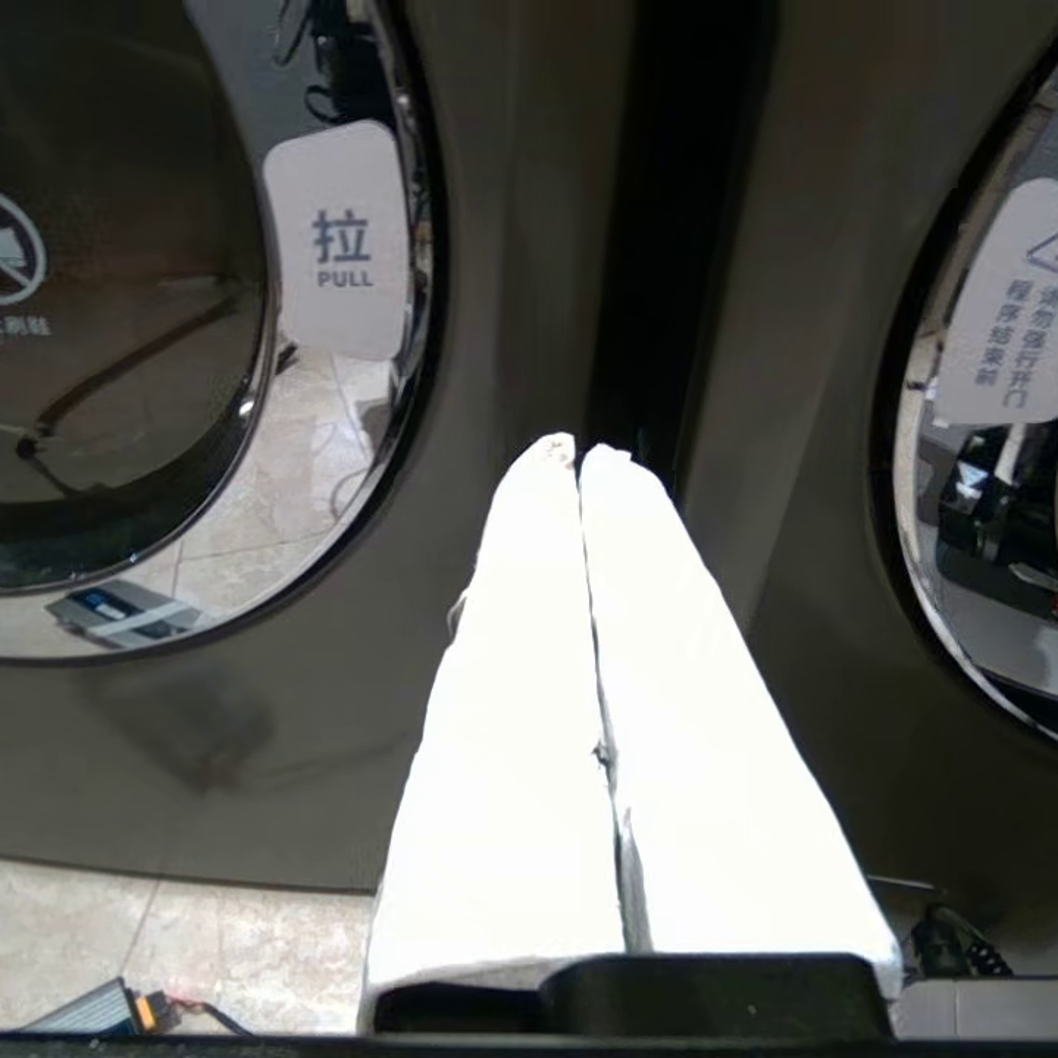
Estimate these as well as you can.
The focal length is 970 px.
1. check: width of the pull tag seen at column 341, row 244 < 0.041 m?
No
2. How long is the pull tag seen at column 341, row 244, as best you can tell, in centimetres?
Around 9.4 cm long.
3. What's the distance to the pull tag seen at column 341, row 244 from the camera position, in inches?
It's roughly 15.1 in from the lens.
